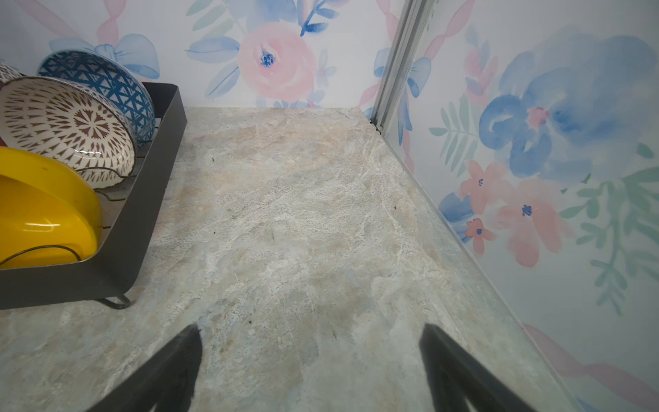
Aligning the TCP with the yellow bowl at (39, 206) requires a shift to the left.
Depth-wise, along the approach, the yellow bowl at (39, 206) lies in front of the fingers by 4.8 inches.
